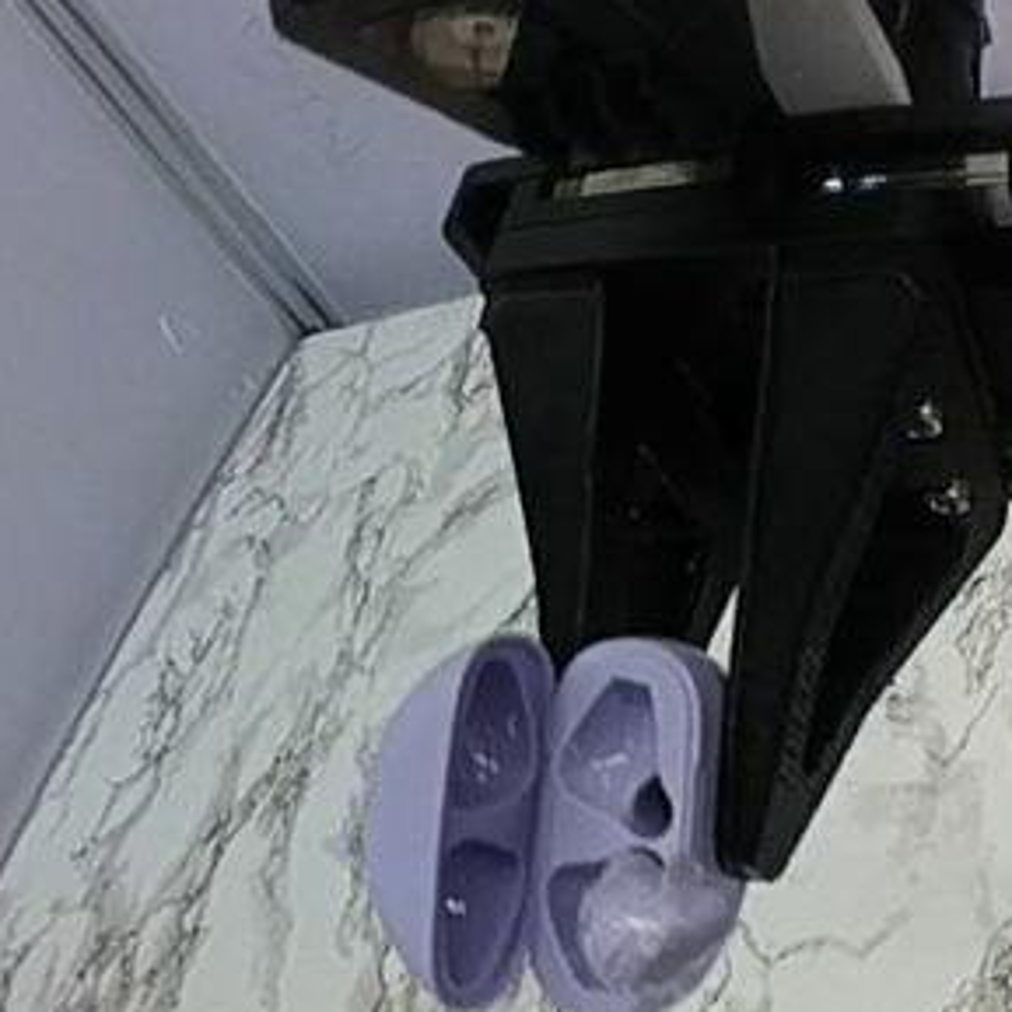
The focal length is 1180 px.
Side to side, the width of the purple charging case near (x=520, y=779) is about 4.1 centimeters.
